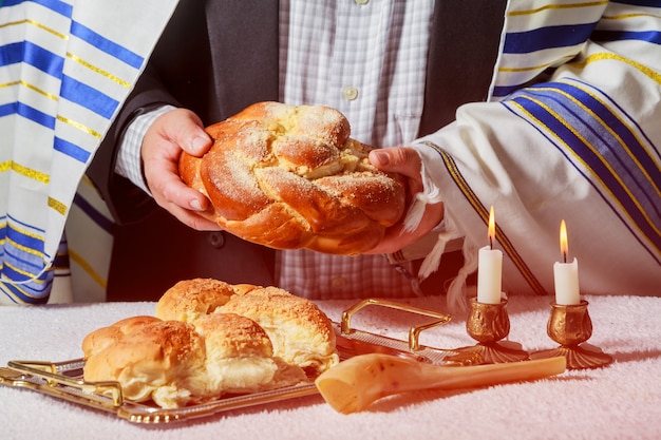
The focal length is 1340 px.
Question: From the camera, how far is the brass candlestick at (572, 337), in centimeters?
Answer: Depth: 127.3 cm.

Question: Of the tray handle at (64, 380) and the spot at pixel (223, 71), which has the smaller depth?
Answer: The tray handle at (64, 380) is nearer the lens.

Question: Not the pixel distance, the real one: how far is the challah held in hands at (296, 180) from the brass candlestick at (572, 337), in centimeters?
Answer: My estimate is 30.3 cm.

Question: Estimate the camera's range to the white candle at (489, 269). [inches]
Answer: Its depth is about 50.1 in.

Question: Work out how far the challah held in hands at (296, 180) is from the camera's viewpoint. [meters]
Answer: Close to 1.298 m.

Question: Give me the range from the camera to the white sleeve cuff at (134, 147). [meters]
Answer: The camera is 1.600 m from the white sleeve cuff at (134, 147).

